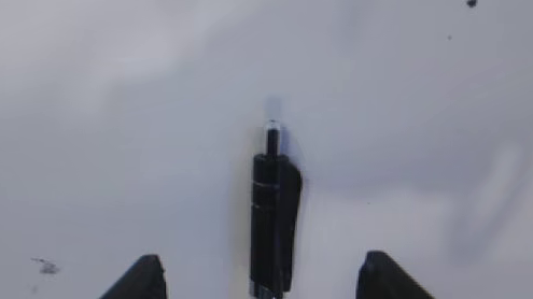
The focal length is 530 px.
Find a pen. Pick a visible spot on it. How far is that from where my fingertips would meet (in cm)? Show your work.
Where the fingertips would meet: at (259, 268), depth ≈ 12.1 cm
Pen: at (271, 232), depth ≈ 16.9 cm
Forward = object depth − fingertip depth = 16.9 − 12.1 = 4.8 cm
Right of the fingertips ≈ 0.3 cm
Down from the fingertips ≈ -0.1 cm
Total distance = √(forward² + right² + down²) = √(4.8² + 0.3² + (-0.1)²) = 4.8 cm
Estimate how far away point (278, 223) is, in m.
0.169
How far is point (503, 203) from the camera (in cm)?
18.4
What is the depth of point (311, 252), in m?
0.182
